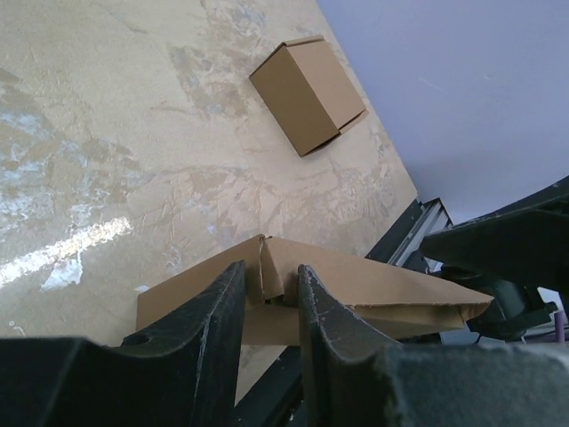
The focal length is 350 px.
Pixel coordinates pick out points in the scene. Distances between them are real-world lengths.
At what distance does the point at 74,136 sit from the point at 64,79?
4.6 centimetres

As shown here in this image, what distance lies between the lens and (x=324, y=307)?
0.097 m

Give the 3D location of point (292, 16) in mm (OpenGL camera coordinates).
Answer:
(3, 306, -527)

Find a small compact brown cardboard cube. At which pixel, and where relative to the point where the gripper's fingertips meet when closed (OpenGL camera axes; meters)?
(307, 93), offset (0.026, 0.156, -0.224)

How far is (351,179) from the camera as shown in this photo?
0.483 metres

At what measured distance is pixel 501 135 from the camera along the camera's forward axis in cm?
57.6

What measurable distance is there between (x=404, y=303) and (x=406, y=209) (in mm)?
430

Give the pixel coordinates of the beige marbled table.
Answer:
(106, 133)

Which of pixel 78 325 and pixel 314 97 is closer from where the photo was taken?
pixel 78 325

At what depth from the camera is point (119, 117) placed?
267mm

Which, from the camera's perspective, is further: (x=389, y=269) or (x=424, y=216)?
(x=424, y=216)

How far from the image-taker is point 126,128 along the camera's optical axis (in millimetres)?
268

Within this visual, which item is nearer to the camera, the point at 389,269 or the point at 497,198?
the point at 389,269

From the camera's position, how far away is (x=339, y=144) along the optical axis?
1.611 feet

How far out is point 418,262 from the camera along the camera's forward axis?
1.674 feet

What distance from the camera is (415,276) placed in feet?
0.691

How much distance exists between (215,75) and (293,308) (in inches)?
11.55

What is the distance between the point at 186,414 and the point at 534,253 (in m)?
0.191

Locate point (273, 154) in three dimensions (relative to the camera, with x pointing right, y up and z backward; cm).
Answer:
(-1.8, 6.8, -38.2)
